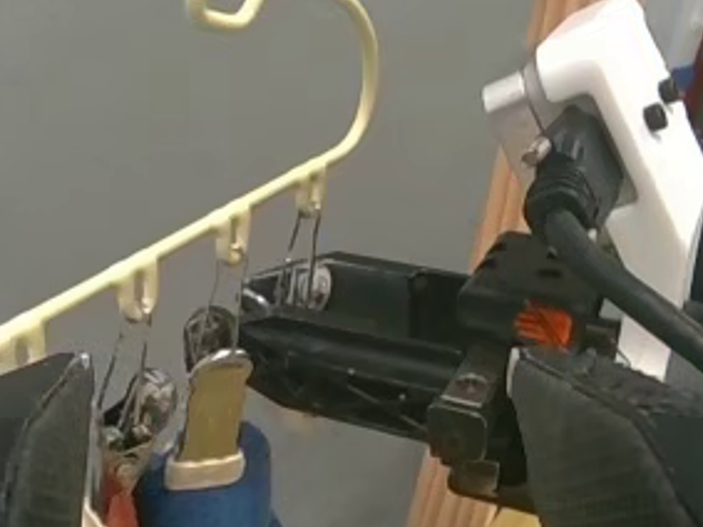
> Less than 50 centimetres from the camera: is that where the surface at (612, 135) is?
yes
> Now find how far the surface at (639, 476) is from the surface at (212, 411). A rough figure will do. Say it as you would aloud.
thirteen centimetres
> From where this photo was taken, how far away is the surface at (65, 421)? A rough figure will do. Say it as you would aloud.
nine centimetres
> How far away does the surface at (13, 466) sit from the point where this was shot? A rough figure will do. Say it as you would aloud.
seven centimetres
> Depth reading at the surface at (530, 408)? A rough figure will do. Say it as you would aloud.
eleven centimetres
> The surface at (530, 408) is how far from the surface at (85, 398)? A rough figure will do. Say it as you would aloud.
five centimetres
